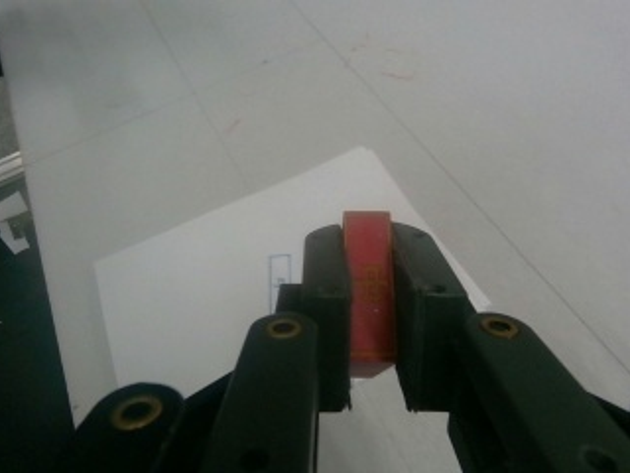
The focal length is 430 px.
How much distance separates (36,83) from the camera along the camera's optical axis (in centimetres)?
28.5

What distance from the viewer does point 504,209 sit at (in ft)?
0.66

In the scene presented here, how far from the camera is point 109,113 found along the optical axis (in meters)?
0.26

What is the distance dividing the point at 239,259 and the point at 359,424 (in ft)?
0.29

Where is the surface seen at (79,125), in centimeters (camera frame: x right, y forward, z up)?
(-14.2, 26.1, 6.7)

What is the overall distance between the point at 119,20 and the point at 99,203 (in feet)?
0.54

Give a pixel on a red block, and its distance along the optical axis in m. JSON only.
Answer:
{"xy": [367, 290], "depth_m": 0.093}

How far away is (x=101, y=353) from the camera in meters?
0.19

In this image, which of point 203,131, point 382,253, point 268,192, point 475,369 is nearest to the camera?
point 475,369

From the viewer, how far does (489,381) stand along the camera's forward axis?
0.06 meters

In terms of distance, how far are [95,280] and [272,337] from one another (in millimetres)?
168

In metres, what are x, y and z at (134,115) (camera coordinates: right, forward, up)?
(-0.109, 0.261, 0.073)

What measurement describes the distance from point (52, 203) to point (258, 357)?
21.7 cm

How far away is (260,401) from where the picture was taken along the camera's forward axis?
0.06 m

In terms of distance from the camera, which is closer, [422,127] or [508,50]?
[422,127]

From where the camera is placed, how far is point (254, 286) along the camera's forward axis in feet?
0.64

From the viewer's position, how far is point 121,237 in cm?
21.7

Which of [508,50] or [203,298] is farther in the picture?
[508,50]
